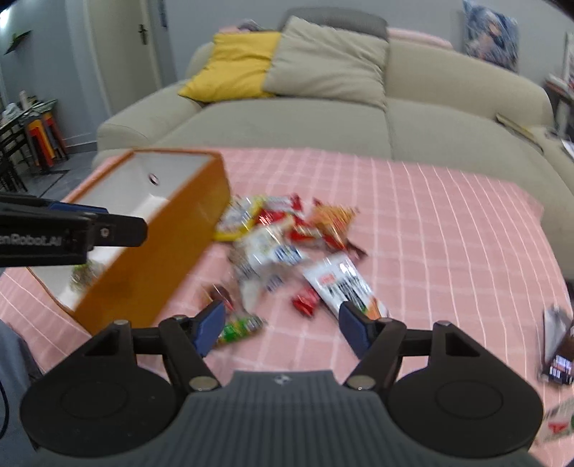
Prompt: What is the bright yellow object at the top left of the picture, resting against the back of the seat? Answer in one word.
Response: Pillow

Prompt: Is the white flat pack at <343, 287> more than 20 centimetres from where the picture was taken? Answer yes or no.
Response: yes

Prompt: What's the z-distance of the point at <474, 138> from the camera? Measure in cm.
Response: 64.9 centimetres

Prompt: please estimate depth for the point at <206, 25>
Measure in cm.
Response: 111.0 centimetres

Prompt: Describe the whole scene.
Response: A black gripper reaches over a table covered with a pink and white checked cloth, where a group of small colourful packets lies near an open box. Behind the table is a pale sofa with several cushions on it. Part of another room can be seen at the upper left.

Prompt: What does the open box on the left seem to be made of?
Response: It seems to be made of cardboard.

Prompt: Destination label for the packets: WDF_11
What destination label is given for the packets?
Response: WDF_11

